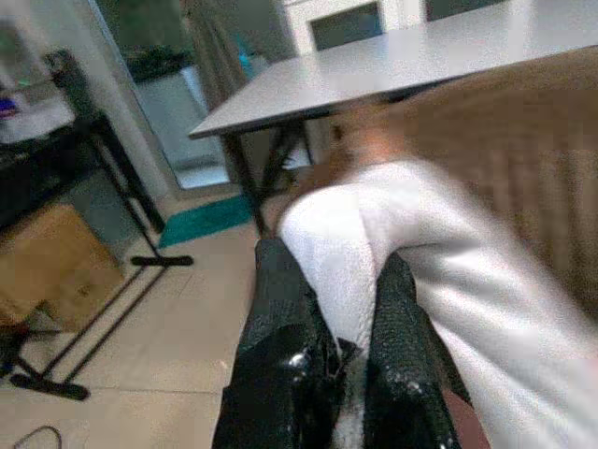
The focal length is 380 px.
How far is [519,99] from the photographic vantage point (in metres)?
0.498

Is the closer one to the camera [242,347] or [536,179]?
[242,347]

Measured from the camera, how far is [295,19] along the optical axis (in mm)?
1186

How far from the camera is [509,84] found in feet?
1.675

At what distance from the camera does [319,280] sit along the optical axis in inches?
2.60

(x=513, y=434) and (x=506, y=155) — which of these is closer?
(x=513, y=434)

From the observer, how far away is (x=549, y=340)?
0.292ft

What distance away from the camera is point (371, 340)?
0.196 feet

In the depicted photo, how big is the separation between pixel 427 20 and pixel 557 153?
823mm

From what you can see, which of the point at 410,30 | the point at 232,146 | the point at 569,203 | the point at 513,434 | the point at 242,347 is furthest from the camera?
the point at 410,30

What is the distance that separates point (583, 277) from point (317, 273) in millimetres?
547

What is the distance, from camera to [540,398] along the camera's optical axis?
0.093 metres

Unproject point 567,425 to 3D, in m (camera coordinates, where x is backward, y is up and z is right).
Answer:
(-0.095, -0.051, 0.067)

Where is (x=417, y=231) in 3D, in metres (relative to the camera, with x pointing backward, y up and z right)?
(-0.096, -0.003, 0.030)

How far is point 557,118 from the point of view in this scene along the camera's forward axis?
0.479 meters

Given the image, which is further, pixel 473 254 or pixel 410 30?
pixel 410 30

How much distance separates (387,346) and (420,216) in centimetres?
4.7

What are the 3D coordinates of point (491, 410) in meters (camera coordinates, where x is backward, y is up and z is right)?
(-0.096, -0.048, 0.048)

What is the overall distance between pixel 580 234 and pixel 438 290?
0.480 m

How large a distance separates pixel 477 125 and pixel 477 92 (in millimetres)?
52

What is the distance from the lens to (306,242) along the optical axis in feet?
0.228

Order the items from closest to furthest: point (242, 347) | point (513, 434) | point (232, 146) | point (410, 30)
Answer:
point (242, 347)
point (513, 434)
point (232, 146)
point (410, 30)

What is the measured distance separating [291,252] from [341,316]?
0.017 m
